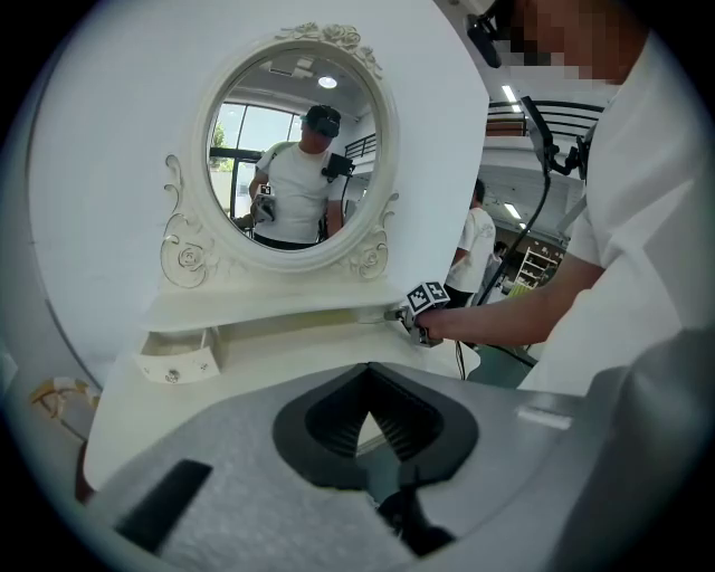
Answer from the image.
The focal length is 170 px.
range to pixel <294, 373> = 321 mm.
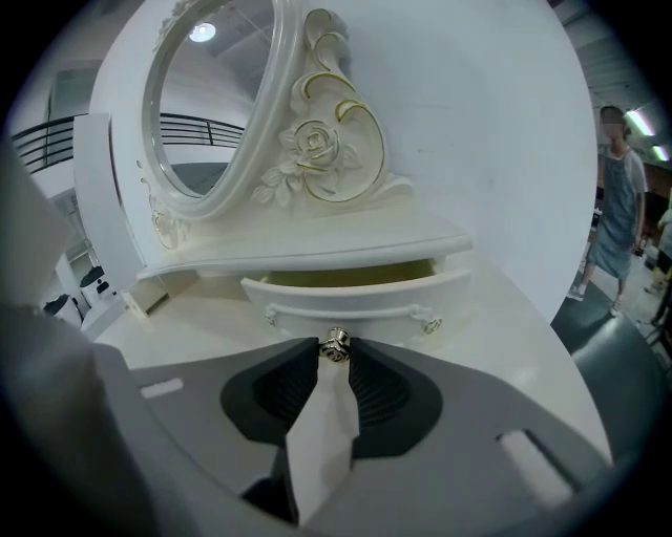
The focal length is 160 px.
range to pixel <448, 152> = 167 mm.
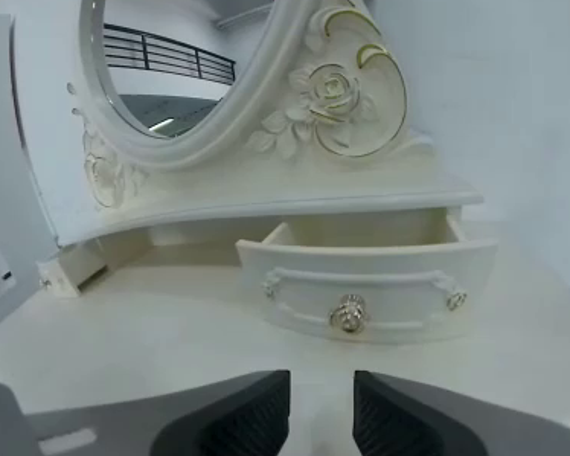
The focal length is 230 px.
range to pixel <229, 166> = 355 mm.
